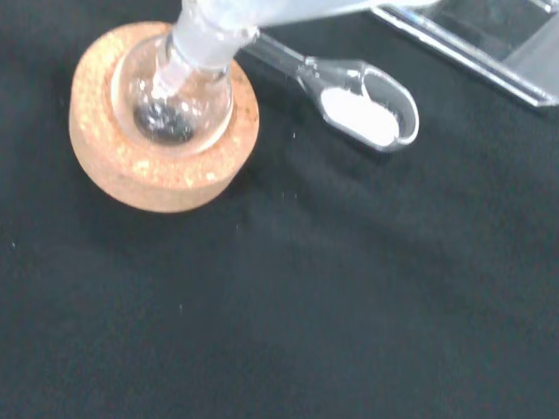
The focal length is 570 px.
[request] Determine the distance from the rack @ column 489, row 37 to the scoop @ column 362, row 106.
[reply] about 0.132 metres
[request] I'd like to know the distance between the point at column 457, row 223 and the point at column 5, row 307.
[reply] about 0.229 metres
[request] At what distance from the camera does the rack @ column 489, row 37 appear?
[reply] about 0.382 metres
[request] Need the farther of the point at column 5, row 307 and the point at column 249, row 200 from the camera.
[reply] the point at column 249, row 200
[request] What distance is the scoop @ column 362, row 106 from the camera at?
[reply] about 0.311 metres
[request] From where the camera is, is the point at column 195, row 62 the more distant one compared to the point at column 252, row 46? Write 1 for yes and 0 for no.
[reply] 0
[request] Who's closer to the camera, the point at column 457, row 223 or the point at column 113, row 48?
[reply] the point at column 113, row 48
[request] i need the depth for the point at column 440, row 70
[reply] about 0.359 metres
